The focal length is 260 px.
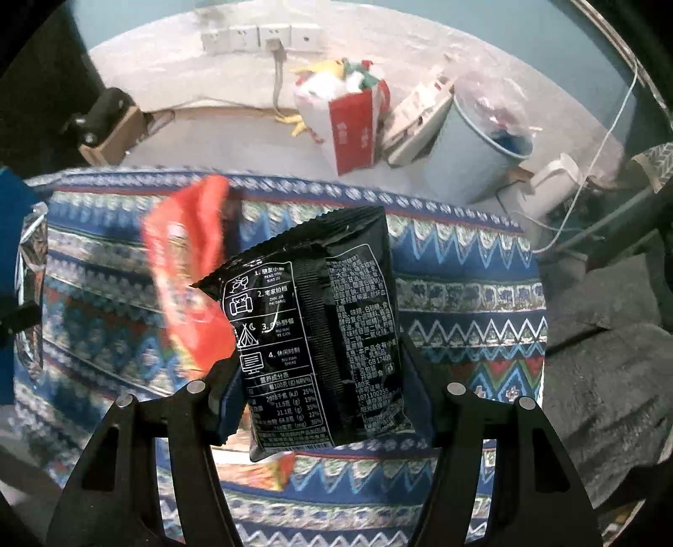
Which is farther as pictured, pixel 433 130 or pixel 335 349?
pixel 433 130

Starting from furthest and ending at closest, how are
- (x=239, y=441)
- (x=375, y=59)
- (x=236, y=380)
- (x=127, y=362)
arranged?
(x=375, y=59)
(x=127, y=362)
(x=239, y=441)
(x=236, y=380)

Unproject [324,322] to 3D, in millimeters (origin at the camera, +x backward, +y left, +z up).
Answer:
(-95, 1, -18)

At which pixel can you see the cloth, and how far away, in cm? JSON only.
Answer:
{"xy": [463, 295], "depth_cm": 20.2}

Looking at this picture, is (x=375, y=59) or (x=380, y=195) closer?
(x=380, y=195)

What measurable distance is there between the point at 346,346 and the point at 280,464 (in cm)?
13.3

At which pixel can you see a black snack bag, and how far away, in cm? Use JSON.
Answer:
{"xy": [324, 337], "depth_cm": 9.4}

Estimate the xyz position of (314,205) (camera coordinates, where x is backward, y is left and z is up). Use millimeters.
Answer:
(-204, 9, 54)

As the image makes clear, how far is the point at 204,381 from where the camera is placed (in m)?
0.078

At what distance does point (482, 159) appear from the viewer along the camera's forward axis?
1.544ft

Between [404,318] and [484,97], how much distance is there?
20.21 inches

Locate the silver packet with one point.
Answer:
(32, 253)

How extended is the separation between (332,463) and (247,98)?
0.905m

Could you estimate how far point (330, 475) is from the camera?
164 millimetres

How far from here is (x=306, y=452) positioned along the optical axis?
17.0 cm

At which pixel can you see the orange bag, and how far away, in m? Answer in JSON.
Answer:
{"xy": [189, 274], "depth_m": 0.152}

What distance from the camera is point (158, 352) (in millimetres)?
184

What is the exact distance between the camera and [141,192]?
8.00 inches

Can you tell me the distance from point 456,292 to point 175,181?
0.273m

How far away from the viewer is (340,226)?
0.108 m

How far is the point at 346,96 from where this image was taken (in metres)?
0.438
